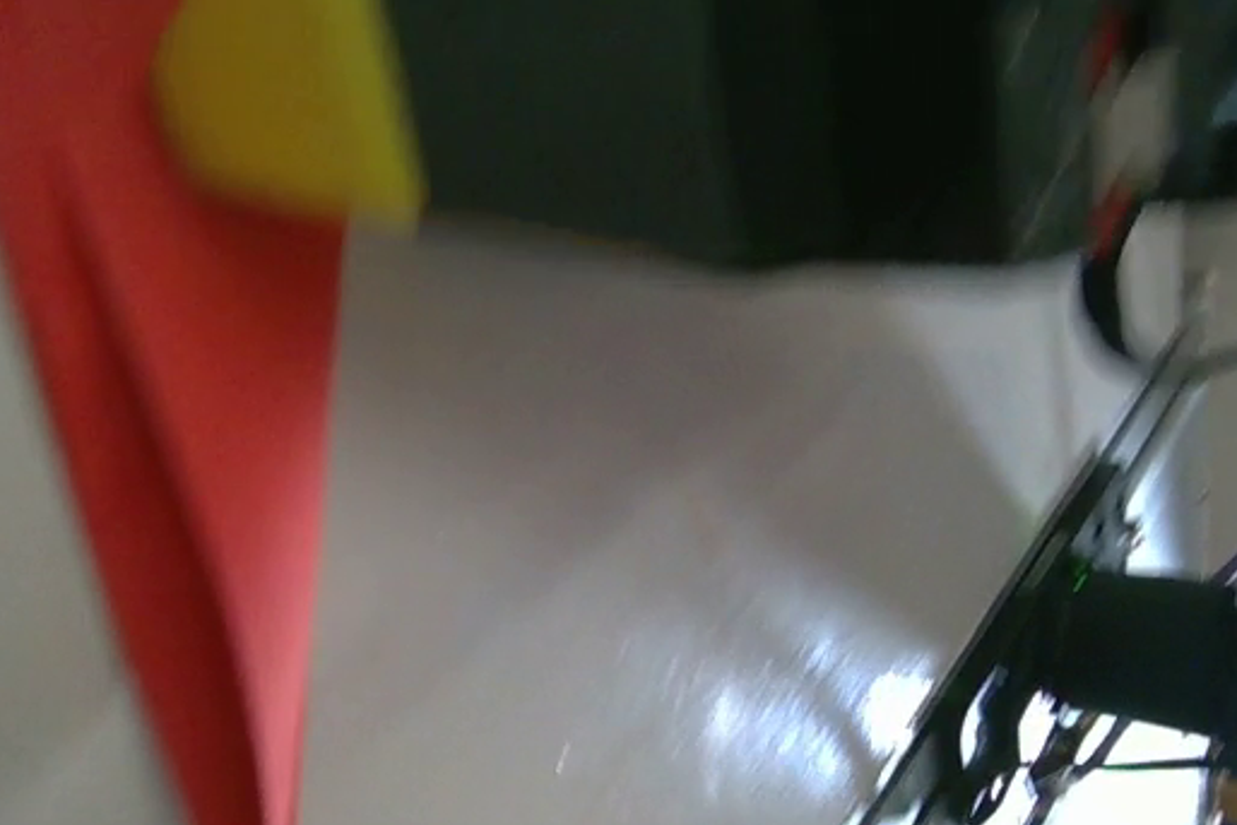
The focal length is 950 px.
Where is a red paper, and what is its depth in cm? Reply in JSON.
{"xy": [179, 311], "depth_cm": 12.1}
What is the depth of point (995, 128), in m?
0.08
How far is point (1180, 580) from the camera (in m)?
0.36
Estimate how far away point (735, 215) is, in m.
0.10
